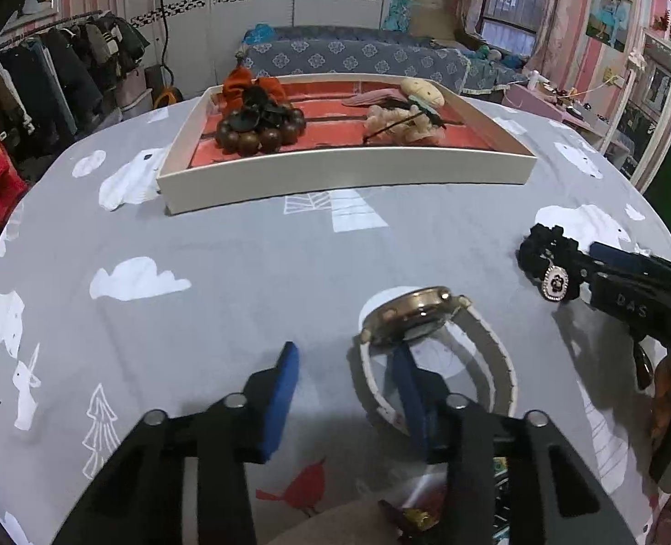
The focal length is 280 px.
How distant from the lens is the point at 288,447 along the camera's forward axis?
0.10m

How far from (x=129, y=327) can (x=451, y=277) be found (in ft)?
0.64

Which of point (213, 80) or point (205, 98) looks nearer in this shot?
point (205, 98)

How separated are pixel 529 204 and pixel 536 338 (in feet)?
0.48

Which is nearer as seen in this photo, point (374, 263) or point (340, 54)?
point (374, 263)

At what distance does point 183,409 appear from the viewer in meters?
0.11

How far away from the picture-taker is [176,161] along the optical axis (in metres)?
0.20

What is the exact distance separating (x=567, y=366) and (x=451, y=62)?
5.939 ft

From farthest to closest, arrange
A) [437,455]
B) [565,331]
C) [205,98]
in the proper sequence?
[205,98] > [565,331] > [437,455]

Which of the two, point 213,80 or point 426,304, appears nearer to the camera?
point 426,304

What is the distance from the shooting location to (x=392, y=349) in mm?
132

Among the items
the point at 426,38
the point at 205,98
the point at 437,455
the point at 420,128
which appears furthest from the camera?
the point at 426,38

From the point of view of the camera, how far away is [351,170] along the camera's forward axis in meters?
0.20

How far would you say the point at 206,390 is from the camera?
115 millimetres

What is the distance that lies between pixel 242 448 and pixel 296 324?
8.2 centimetres

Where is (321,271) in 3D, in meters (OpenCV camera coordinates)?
(-0.008, -0.001, 0.160)

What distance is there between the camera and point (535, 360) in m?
0.12

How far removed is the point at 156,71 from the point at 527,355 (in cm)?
345.4

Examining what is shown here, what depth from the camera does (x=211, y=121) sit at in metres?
0.29

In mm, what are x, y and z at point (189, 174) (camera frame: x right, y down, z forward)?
(-100, -66, 165)

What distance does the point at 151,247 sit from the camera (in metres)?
0.17

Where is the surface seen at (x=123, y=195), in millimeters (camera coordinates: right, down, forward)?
(-196, -70, 199)

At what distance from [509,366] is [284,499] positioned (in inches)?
4.31
